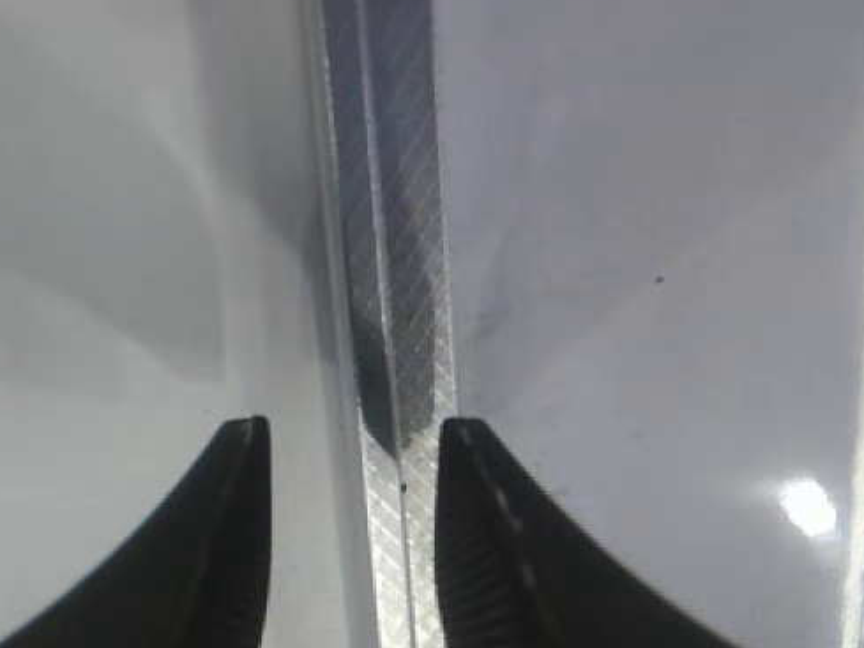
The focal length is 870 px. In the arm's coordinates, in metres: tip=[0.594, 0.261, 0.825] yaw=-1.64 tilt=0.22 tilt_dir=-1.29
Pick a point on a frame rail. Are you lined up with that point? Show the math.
Frame rail: pixel (386, 212)
Spot straight below the gripper: (321, 414)
Gap right in the image ≈ 0.010 m
Gap up in the image ≈ 0.035 m
Image right, in the arm's axes = (cos(yaw), sin(yaw)) = (cos(-1.64), sin(-1.64)) = (-0.069, -0.998)
Image up, in the arm's axes = (-sin(yaw), cos(yaw)) = (0.998, -0.069)
Move = gap right * image right + gap up * image up = 0.010 * (-0.069, -0.998) + 0.035 * (0.998, -0.069) = (0.034, -0.012) m
Target = tip + move = (0.594, 0.261) + (0.034, -0.012) = (0.628, 0.249) m
Length of the move = sqrt(0.034^2 + (-0.012)^2) = 0.036 m
Lined up (within 0.02 m)? 0.036 >= 0.02, so no
